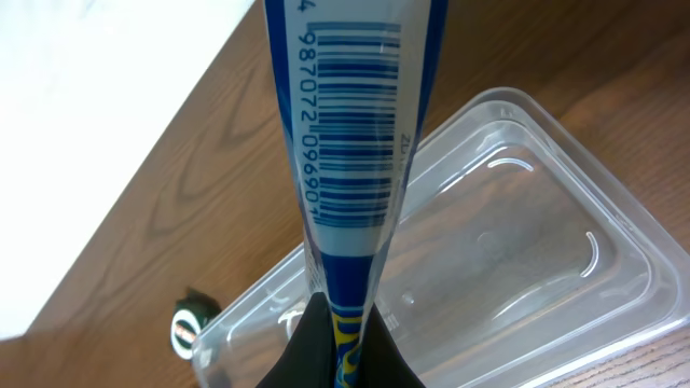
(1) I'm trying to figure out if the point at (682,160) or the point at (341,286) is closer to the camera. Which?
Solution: point at (341,286)
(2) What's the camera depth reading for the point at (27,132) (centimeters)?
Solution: 39
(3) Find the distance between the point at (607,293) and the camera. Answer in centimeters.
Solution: 23
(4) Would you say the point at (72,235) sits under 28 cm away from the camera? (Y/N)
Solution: N.
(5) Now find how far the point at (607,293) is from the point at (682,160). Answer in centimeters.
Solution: 10
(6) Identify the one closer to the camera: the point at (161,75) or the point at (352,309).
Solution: point at (352,309)
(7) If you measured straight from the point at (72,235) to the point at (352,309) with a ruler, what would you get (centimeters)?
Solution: 68
